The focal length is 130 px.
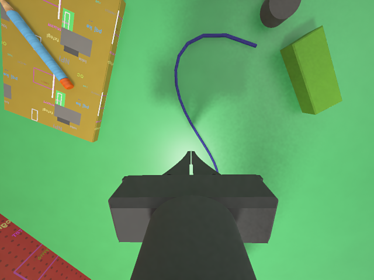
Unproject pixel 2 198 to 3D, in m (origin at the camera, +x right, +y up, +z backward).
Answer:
(-0.377, -0.120, -0.274)

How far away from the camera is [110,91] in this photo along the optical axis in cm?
20.0

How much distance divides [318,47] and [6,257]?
67.8 centimetres

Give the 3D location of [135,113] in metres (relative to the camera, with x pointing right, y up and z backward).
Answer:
(-0.081, 0.042, -0.209)

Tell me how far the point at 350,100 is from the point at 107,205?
44.9 centimetres

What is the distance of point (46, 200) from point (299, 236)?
53.3 cm

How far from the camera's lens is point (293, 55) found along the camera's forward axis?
0.526 feet

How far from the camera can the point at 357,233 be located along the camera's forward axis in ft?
0.91

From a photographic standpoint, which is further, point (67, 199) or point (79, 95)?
point (67, 199)

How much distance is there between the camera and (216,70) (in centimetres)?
18.6

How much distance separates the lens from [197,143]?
0.731 feet

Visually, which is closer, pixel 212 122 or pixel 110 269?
pixel 212 122

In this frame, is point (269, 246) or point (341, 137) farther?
point (269, 246)

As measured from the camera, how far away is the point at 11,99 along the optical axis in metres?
0.20

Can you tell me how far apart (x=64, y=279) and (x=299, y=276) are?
0.60 metres

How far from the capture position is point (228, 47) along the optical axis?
0.580ft

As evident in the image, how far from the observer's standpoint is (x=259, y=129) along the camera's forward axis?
0.21m
